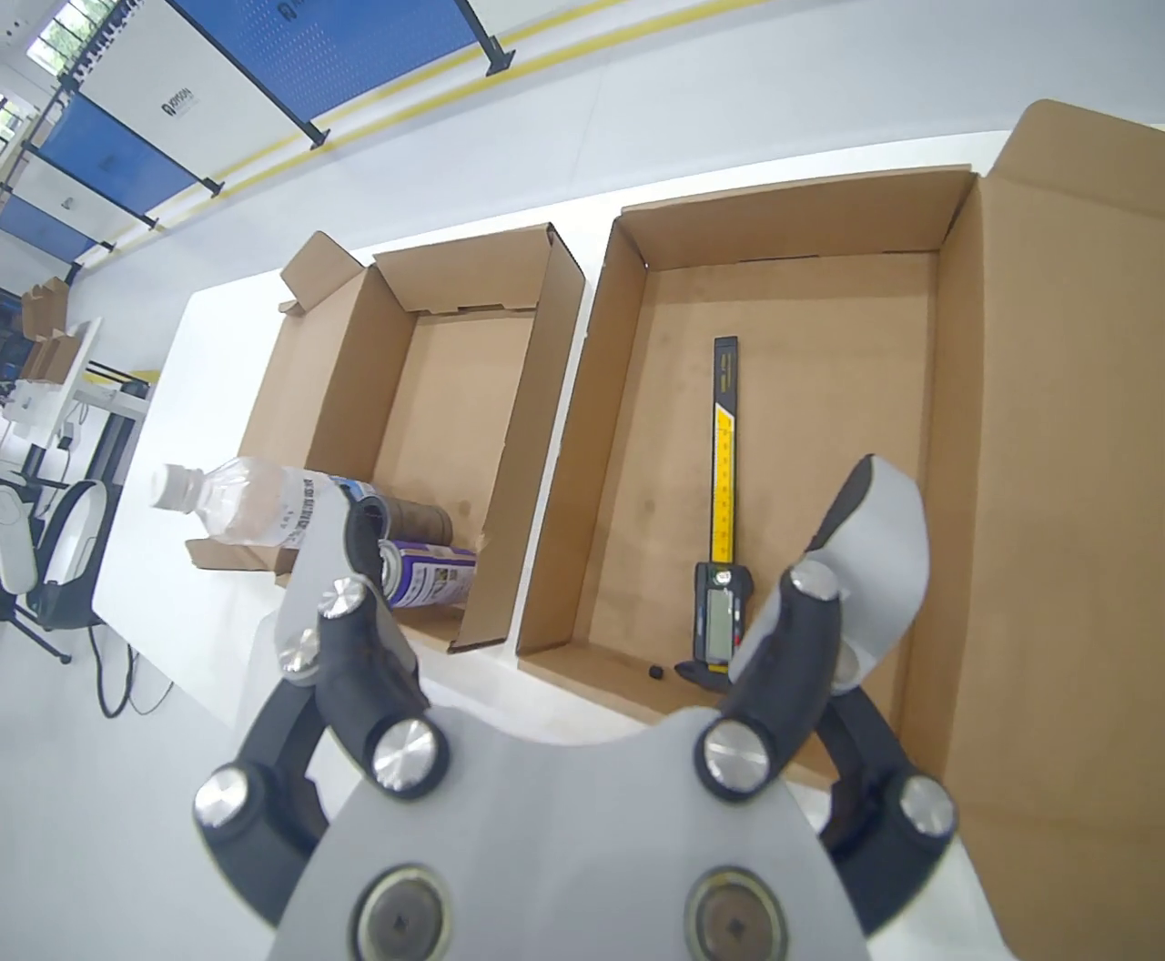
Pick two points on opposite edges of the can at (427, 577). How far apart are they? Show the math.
Real size ≈ 4.2 cm
Edge pixels: (427, 544), (427, 604)
Apparent size = 604 − 544 = 60 px
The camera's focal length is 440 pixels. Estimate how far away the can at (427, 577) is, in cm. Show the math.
Depth = focal length × real size ÷ apparent size = 440 × 4.2 ÷ 60 = 30.8 cm
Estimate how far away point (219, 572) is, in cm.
52.5
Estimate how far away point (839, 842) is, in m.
0.064
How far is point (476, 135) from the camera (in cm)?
187.5
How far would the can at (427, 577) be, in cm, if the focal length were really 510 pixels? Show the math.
Depth = focal length × real size ÷ apparent size = 510 × 4.2 ÷ 60 = 35.7 cm
